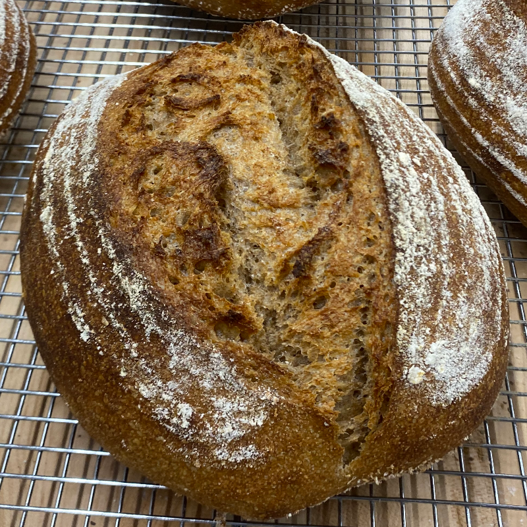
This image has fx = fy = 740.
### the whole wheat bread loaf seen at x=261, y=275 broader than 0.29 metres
nope

